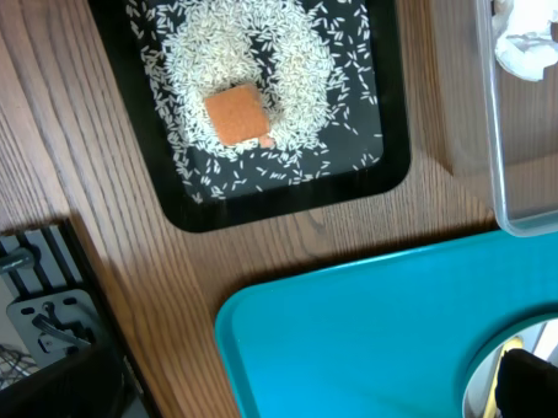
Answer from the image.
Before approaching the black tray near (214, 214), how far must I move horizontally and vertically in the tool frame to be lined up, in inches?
Go 3.1 inches left and 2.6 inches down.
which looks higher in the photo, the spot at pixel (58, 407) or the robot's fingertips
In the photo, the robot's fingertips appear higher than the spot at pixel (58, 407).
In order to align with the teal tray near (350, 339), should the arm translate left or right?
Hmm, right.
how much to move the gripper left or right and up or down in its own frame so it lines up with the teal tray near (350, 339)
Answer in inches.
You'd move 1.6 inches right and 8.1 inches down.
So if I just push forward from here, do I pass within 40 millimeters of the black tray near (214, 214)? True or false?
False.
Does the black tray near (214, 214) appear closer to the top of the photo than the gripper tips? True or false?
True.
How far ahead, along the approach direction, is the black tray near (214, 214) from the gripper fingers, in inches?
I'd say 8.8 inches.
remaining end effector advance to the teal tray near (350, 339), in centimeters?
23.2 centimeters.
